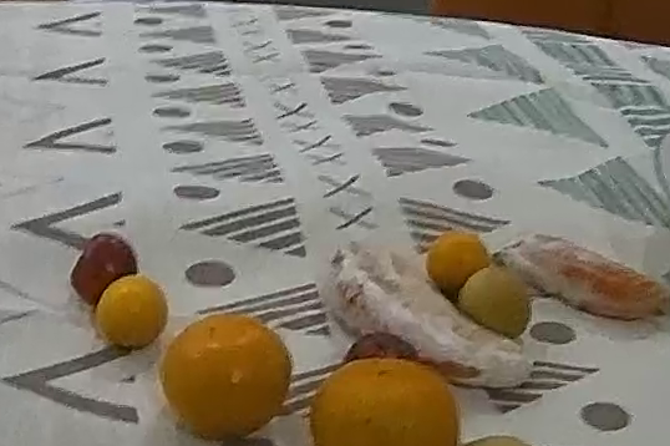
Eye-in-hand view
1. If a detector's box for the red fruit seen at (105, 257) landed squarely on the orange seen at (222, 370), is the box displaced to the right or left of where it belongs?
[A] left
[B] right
[B]
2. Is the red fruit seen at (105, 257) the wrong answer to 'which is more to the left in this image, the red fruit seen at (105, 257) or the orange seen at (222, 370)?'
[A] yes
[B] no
[B]
